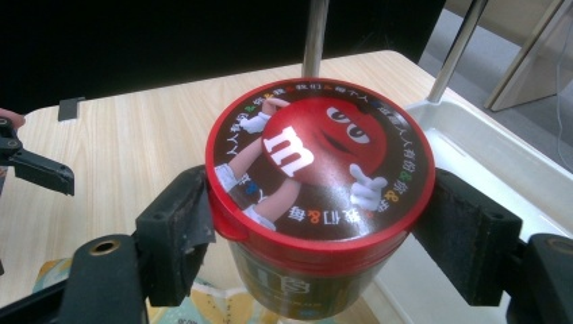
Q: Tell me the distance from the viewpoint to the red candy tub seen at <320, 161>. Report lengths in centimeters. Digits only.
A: 8.3
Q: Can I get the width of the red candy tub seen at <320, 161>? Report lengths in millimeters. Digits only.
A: 65
